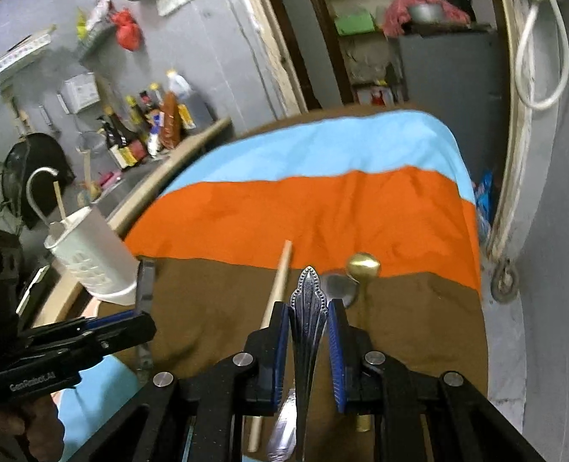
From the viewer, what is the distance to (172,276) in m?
0.300

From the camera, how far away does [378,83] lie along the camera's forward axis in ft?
5.090

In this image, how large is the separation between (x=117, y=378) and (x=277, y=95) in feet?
2.619

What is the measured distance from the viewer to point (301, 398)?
3.82 inches

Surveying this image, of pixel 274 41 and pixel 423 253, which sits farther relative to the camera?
pixel 274 41

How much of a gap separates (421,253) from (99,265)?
13.70 inches

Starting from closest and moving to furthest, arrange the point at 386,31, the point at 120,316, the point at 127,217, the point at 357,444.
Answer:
1. the point at 357,444
2. the point at 120,316
3. the point at 127,217
4. the point at 386,31

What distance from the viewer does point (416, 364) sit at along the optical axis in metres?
0.140

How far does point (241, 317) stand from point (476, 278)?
21.6cm

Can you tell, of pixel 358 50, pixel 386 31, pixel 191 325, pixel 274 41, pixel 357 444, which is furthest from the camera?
pixel 358 50

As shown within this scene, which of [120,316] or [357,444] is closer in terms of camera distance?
[357,444]

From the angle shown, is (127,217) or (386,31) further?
(386,31)

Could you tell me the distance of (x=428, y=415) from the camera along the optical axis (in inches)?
2.25

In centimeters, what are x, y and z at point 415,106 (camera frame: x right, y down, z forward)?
(22.5, -22.4, 38.0)

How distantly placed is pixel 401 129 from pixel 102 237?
0.424m

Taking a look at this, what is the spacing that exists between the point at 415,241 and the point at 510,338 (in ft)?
2.839

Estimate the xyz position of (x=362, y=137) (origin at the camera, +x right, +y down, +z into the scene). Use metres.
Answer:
(0.114, -0.140, 0.360)

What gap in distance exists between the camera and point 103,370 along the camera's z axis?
0.213 metres

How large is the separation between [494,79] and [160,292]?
125.5 centimetres

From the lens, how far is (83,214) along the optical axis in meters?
0.229

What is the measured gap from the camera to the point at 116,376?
0.658ft

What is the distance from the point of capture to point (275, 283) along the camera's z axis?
0.225 m

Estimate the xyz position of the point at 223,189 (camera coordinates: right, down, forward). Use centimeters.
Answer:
(-9.5, -6.5, 39.7)
